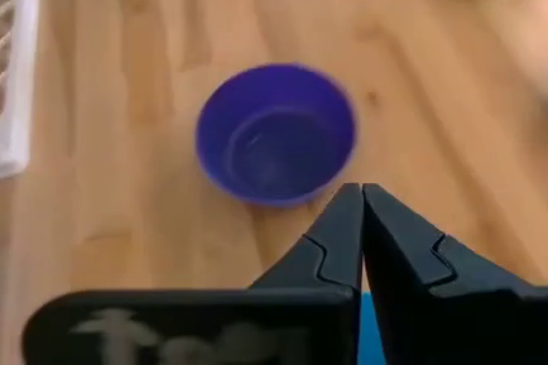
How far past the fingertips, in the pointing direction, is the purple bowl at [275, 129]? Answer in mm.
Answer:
About 232 millimetres.
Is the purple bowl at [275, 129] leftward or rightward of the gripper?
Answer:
Left.
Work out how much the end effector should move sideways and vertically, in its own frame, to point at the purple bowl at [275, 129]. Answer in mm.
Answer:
57 millimetres to the left, then 62 millimetres down.
